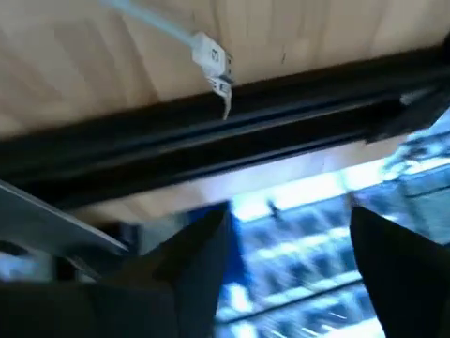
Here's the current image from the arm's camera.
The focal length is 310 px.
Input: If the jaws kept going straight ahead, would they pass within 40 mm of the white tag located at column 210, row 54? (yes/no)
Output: no
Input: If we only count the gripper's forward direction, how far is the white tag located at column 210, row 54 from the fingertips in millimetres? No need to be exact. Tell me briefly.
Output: Roughly 60 mm ahead of the tips.
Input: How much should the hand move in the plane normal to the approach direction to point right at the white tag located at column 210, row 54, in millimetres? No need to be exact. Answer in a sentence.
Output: The gripper should go 36 mm to the left and 55 mm up.
